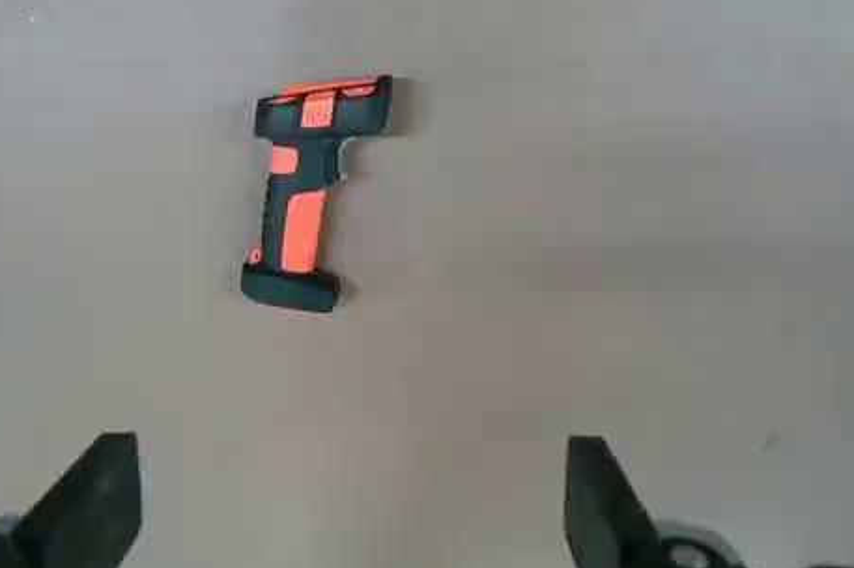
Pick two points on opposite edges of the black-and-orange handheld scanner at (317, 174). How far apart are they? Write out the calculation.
True span ≈ 18.0 cm
Edges: (306, 310), (325, 83)
Span in the image = √((325 - 306)² + (310 - 83)²) = 228 px
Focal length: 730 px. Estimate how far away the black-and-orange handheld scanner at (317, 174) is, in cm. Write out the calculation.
Depth = focal length · true span / span in the image = 730 · 18.0 / 228 = 57.6 cm
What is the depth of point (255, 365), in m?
0.619
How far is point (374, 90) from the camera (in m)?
0.519
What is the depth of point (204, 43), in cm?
57.6
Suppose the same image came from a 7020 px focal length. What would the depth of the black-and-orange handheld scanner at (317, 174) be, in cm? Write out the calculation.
Depth = focal length · true span / span in the image = 7020 · 18.0 / 228 = 554.2 cm
